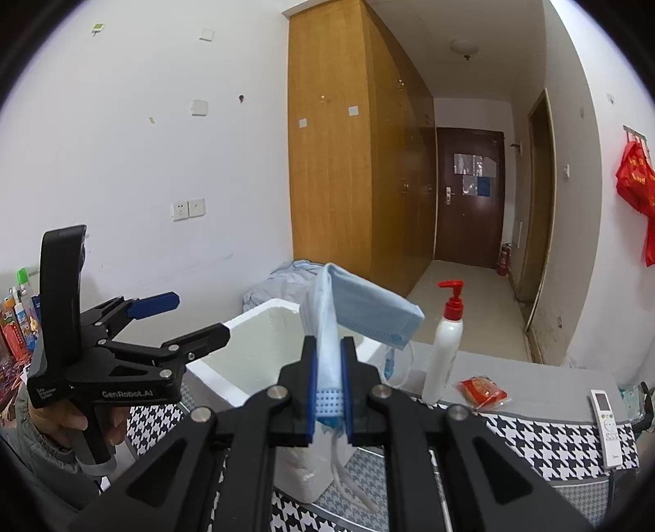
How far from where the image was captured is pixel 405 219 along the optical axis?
6.630 feet

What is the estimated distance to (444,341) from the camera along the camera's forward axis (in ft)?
1.01

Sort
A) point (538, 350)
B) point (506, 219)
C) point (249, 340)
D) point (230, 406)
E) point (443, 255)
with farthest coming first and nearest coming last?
point (443, 255)
point (506, 219)
point (538, 350)
point (249, 340)
point (230, 406)

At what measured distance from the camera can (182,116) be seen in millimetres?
859

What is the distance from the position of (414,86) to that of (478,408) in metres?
2.78

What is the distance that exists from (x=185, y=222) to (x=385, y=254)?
124.9cm

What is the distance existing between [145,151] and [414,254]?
244.6cm

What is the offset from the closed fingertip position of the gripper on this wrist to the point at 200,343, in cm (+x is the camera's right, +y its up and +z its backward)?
(-8.5, -0.6, -1.7)

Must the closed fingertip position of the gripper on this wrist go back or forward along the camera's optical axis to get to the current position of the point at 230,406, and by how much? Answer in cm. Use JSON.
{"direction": "forward", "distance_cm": 4.5}

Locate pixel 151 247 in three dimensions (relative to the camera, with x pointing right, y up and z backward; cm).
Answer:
(-78.2, 13.7, -90.9)

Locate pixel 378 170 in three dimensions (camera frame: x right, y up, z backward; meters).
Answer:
(0.295, 0.634, -1.360)

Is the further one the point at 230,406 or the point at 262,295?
the point at 262,295

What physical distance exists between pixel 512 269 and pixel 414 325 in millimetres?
3427

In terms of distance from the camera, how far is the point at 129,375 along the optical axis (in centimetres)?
10.5

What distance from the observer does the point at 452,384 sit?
37.6 cm

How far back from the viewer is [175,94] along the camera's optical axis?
776mm

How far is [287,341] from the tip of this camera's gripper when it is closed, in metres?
0.24

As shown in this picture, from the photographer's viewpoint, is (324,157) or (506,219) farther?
(506,219)

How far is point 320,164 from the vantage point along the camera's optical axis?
143.6 centimetres

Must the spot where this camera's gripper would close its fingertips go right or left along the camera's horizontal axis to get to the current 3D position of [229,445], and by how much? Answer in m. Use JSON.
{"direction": "left", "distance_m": 0.033}

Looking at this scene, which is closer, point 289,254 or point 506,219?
point 289,254

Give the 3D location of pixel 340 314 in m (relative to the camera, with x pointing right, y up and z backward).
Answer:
(0.008, -0.023, -0.156)

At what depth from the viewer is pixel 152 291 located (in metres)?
0.94

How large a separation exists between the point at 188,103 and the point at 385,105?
3.921ft

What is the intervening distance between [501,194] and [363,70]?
2.84m

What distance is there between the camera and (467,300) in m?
2.32

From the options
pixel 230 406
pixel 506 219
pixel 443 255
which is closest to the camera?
pixel 230 406
